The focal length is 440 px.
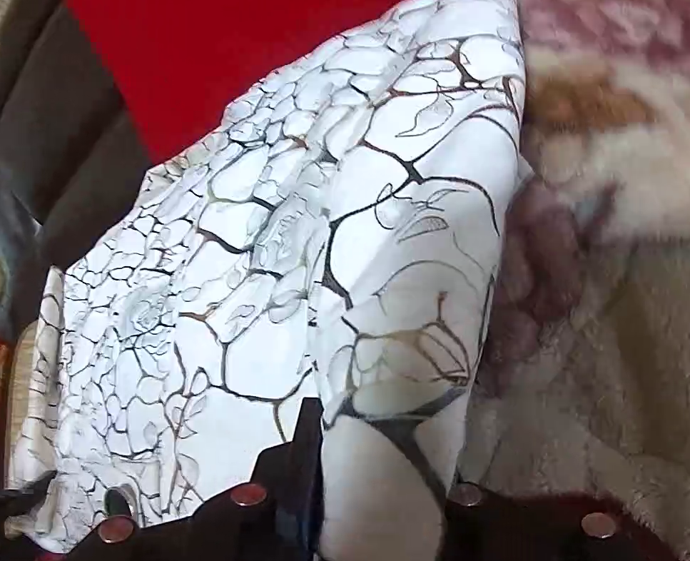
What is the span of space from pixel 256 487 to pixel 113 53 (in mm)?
522

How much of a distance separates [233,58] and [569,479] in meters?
0.435

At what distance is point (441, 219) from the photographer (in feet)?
0.380

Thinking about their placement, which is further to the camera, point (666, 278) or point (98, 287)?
point (98, 287)

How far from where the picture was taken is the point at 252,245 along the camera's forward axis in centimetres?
20.0

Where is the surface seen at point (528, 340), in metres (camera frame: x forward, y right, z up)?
(0.137, 0.062, -0.020)

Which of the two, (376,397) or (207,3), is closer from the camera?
(376,397)

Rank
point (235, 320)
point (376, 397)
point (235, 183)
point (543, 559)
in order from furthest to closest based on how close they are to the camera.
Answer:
1. point (235, 183)
2. point (235, 320)
3. point (376, 397)
4. point (543, 559)

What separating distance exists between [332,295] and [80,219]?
2.060 ft

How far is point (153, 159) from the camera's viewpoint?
1.509 ft

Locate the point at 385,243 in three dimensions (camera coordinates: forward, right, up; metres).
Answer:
(0.124, 0.012, 0.011)

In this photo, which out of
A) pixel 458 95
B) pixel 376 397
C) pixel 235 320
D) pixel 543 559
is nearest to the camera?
pixel 543 559

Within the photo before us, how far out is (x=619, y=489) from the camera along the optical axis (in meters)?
0.100

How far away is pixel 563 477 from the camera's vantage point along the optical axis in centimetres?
11.2

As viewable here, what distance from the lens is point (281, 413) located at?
151 mm

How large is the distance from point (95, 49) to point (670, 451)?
0.614 meters

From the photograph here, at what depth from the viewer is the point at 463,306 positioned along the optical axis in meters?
0.103

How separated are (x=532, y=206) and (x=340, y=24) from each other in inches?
11.83

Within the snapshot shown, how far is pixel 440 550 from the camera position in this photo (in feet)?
0.241

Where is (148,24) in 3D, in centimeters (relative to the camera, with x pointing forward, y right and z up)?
(38.9, -21.9, 28.6)

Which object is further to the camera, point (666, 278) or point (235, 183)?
point (235, 183)

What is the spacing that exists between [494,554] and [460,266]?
0.069m

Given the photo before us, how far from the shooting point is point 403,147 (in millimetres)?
140
